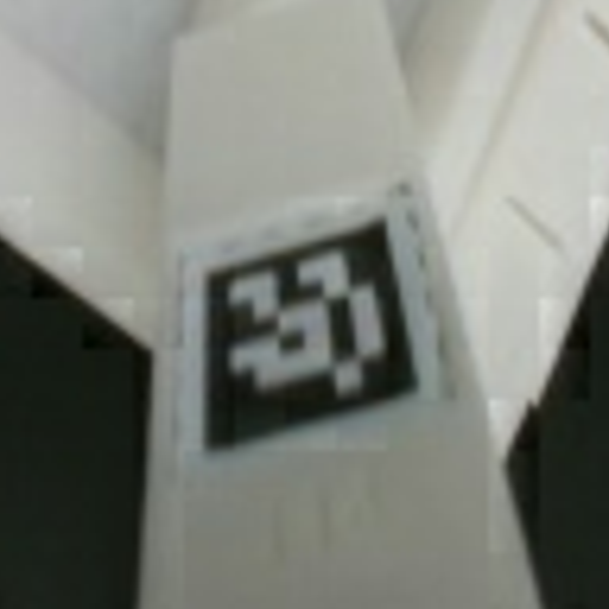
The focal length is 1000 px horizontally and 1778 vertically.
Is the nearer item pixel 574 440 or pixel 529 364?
pixel 529 364

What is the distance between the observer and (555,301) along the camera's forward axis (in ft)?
0.53

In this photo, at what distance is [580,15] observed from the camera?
148 millimetres

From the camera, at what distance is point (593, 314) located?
19.7 cm

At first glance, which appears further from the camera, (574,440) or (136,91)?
(574,440)

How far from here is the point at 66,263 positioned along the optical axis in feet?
0.52

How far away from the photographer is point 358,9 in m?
0.14

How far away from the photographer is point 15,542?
201mm

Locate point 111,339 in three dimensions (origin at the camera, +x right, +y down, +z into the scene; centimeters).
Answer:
(-3.7, 0.4, 19.0)

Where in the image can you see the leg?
(326, 390)

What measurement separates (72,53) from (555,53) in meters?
0.08

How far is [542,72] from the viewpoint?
0.15 meters

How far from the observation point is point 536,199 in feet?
0.51

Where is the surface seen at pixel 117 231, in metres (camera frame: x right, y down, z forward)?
(-0.031, -0.007, 0.164)

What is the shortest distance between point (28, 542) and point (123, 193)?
5.4 centimetres

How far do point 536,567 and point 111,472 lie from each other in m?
0.09
